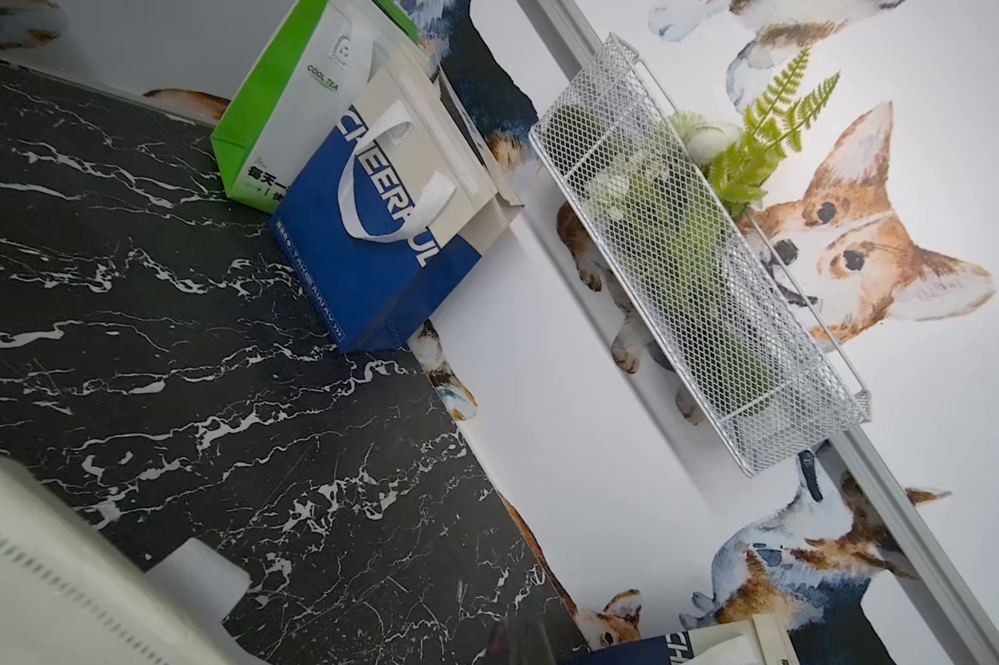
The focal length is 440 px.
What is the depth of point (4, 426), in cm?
29.3
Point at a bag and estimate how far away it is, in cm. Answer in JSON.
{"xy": [394, 170], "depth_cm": 49.1}
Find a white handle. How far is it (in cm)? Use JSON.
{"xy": [437, 191], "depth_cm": 46.0}
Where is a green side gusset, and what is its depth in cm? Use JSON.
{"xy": [242, 123], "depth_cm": 51.9}
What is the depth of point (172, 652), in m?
0.10
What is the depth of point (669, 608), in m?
0.61
